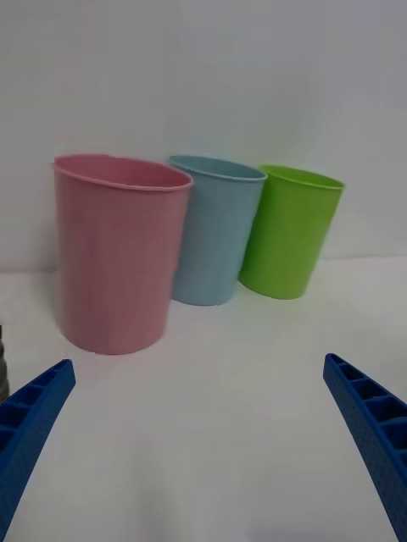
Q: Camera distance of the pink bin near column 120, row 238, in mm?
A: Somewhere near 352 millimeters.
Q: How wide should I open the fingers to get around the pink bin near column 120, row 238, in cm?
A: It measures about 14.3 centimeters.
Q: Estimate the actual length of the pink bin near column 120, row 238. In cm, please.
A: 26.3 centimeters or so.
